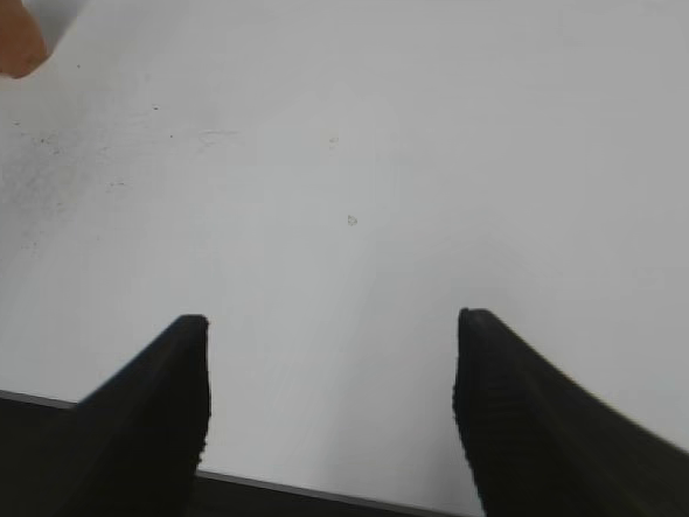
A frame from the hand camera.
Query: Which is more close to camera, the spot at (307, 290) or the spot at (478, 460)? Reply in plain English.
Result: The closer one is the spot at (478, 460).
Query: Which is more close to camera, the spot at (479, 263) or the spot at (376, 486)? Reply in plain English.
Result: The closer one is the spot at (376, 486).
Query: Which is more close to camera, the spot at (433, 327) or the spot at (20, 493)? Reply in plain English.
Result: The closer one is the spot at (20, 493).
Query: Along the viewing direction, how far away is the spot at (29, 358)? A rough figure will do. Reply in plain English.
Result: Around 361 mm.
